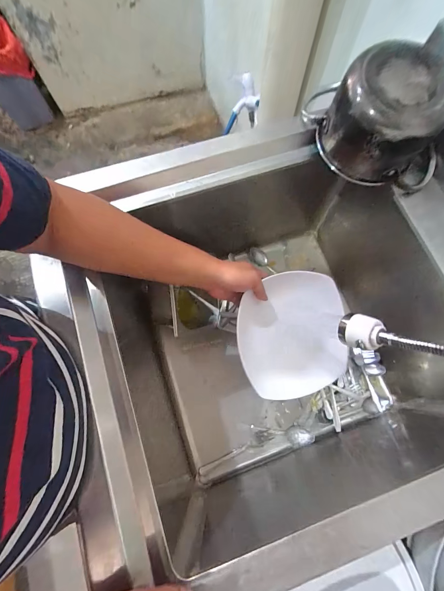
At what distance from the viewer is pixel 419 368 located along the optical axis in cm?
52.7

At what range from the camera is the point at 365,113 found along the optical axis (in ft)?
1.311

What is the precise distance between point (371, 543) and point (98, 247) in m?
0.503

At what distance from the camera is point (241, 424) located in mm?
624

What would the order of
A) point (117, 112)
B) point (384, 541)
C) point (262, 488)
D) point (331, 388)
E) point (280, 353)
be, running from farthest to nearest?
point (117, 112)
point (331, 388)
point (262, 488)
point (280, 353)
point (384, 541)

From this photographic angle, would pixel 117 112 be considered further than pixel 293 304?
Yes

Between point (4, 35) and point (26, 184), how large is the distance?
1.875 metres

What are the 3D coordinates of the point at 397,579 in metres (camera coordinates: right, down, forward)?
(0.261, 0.423, 0.386)

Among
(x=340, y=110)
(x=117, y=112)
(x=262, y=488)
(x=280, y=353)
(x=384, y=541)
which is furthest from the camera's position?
(x=117, y=112)

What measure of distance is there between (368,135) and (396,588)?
668 mm

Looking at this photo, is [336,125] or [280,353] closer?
[336,125]

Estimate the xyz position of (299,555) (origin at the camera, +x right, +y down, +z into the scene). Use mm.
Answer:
(91, 309, 311)

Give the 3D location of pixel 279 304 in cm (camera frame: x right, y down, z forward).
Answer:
(11.3, 1.9, 52.6)

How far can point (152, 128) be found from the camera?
6.370 ft

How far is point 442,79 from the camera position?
1.227 feet

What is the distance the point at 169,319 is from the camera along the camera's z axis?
23.62 inches

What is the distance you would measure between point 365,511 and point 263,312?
31.9 centimetres

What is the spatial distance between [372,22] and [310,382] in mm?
850

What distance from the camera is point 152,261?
39.5 centimetres

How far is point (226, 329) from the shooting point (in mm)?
651

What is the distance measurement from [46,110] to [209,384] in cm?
187.6

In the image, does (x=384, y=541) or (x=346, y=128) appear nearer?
(x=384, y=541)

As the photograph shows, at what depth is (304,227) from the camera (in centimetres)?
72.5
